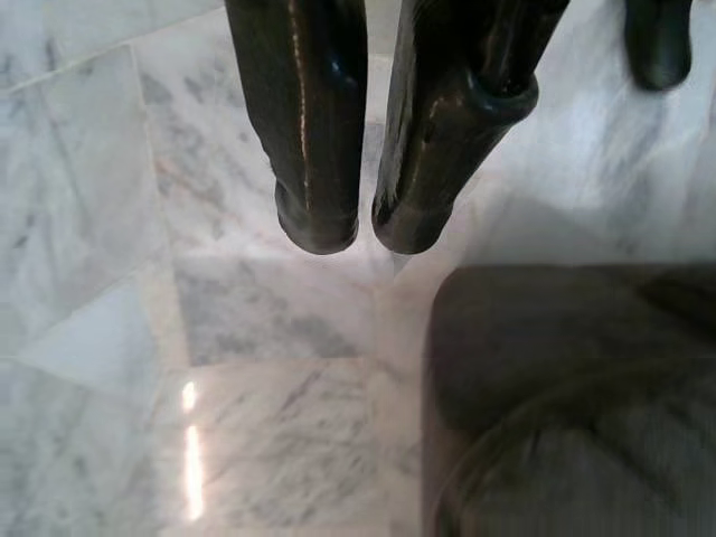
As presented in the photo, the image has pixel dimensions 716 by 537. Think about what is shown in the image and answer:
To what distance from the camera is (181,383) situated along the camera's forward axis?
75.0 centimetres

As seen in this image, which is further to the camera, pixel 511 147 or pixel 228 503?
pixel 228 503

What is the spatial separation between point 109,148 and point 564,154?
67.2 centimetres

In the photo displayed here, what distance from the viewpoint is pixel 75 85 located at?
658 mm

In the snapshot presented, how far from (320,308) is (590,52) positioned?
52.2cm

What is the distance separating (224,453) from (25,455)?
0.400 meters

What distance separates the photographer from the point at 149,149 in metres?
0.667

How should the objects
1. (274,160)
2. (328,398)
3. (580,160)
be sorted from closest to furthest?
1. (274,160)
2. (580,160)
3. (328,398)

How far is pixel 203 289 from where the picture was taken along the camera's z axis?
705 mm

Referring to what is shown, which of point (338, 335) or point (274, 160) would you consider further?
point (338, 335)

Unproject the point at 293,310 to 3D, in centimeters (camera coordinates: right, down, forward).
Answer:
(-10.5, 7.2, 70.0)

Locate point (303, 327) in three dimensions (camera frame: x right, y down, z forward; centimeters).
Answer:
(-9.0, 9.9, 70.4)

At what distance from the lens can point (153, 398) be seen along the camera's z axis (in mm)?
767

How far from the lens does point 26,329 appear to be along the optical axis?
76.8 cm

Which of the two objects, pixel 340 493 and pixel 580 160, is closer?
pixel 580 160

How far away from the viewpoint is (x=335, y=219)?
0.266ft

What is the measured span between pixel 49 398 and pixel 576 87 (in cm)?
100.9

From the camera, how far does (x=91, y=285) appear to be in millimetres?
726

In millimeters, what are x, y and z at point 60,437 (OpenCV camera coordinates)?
(-558, 323, 819)

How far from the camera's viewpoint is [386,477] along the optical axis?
2.483 feet

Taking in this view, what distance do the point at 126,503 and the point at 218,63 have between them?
0.805 metres

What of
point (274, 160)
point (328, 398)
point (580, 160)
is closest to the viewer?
point (274, 160)

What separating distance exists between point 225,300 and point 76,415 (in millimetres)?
387
